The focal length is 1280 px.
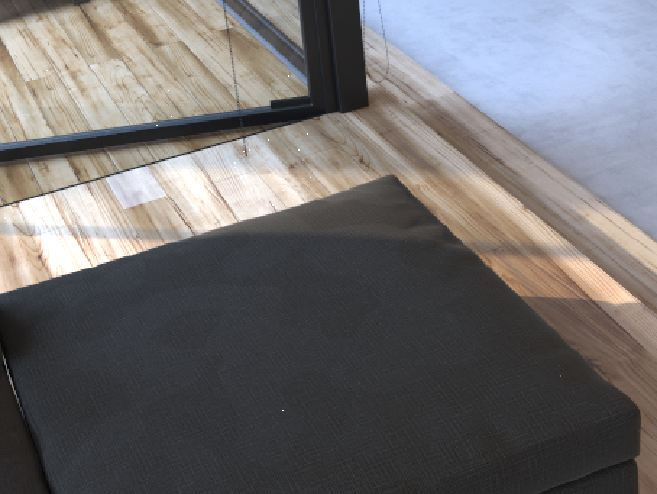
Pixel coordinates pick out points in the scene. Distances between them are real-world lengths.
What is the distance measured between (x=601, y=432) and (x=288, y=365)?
1.88 feet

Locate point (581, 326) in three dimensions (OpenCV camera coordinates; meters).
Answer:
(0.59, 0.18, 3.09)

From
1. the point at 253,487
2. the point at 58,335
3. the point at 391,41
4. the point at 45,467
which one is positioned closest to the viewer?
the point at 253,487

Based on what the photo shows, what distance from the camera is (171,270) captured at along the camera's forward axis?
109 inches

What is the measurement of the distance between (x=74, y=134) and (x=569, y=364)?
2210 mm

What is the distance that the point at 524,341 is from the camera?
2463mm

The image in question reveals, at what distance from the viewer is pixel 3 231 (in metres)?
3.72

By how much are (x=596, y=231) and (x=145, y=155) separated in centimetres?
144

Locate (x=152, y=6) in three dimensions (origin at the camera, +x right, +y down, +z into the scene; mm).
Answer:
(-546, -747, 3928)

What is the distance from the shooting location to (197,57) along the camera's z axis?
13.2ft

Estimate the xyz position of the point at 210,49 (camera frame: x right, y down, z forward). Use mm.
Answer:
(-373, -624, 4029)

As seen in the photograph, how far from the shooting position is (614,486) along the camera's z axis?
7.80 ft

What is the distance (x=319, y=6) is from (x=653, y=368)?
1617mm

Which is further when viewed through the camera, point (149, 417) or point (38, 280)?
point (38, 280)

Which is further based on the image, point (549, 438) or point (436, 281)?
point (436, 281)

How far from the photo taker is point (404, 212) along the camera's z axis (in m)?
2.90

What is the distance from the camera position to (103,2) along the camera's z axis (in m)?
3.90

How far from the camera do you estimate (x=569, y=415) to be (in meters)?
2.31

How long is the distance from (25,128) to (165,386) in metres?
1.90

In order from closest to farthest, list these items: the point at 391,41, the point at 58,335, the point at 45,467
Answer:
the point at 45,467 → the point at 58,335 → the point at 391,41

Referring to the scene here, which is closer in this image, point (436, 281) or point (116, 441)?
point (116, 441)

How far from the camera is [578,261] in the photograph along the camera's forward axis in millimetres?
3320

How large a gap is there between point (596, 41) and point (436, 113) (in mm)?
943
